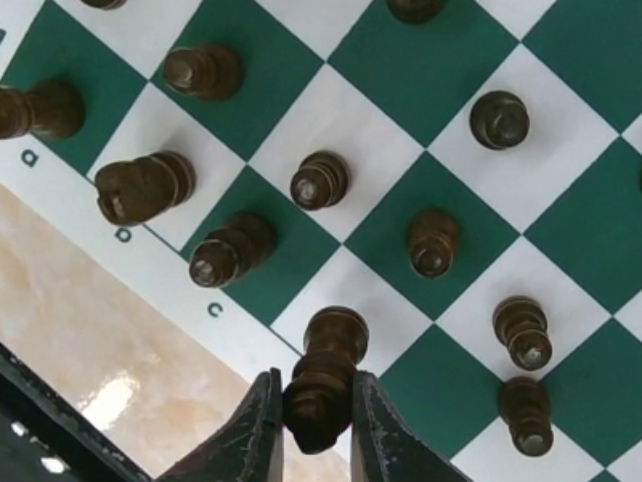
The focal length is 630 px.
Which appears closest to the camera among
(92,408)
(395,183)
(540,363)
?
(540,363)

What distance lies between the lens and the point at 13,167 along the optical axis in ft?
0.67

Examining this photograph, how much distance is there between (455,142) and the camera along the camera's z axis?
0.18 meters

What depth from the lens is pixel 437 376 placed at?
0.641ft

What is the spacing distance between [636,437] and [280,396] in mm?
129

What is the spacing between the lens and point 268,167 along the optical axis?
19.0 cm

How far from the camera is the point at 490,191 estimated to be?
0.18 m

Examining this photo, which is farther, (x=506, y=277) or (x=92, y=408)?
(x=92, y=408)

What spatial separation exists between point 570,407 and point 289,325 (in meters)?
0.09

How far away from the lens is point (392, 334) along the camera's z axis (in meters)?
0.20

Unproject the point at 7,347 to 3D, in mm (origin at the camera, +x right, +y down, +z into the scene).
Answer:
(-112, 38, 223)

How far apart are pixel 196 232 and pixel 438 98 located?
83 mm

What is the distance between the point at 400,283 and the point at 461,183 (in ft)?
0.11

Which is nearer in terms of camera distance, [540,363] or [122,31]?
[540,363]

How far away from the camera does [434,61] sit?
17.5cm

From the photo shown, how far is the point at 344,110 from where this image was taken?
0.18m

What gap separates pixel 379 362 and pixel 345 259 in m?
0.04

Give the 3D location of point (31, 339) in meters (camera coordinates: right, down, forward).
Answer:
(-0.102, 0.035, 0.221)

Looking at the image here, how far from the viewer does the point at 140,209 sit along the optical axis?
0.17 metres

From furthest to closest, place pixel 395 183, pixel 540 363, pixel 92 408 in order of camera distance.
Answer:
pixel 92 408
pixel 395 183
pixel 540 363

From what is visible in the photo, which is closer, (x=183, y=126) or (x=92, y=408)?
(x=183, y=126)

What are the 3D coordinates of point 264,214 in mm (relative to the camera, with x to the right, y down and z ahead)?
(-17, -8, 193)

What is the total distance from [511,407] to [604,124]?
83 mm
